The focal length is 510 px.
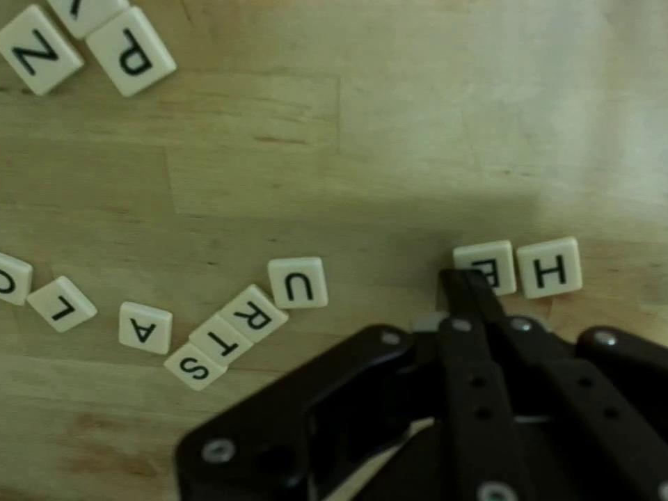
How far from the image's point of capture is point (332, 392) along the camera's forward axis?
100 millimetres

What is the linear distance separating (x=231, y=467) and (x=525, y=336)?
0.242 feet

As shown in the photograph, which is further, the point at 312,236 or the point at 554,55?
the point at 312,236

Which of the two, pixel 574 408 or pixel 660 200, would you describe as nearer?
pixel 574 408

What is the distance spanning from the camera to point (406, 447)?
8.9 cm

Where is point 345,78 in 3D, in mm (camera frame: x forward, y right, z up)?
(147, 3, 49)

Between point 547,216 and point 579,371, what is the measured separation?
7.2cm

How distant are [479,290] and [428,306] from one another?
0.114 ft

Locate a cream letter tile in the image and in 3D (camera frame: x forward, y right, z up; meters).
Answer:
(502, 258), at (0.165, 0.055, -0.003)

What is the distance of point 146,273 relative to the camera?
19.0 centimetres

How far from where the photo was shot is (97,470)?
0.251m

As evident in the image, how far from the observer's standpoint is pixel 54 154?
0.172m

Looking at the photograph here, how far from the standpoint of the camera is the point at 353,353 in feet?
0.374

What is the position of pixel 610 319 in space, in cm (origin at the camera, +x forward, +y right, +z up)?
(17.2, 9.6, -2.4)

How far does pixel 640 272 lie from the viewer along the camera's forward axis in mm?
162

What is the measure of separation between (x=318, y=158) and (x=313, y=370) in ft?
0.244

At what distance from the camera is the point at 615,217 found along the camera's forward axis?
15.4cm

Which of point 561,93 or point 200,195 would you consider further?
point 200,195
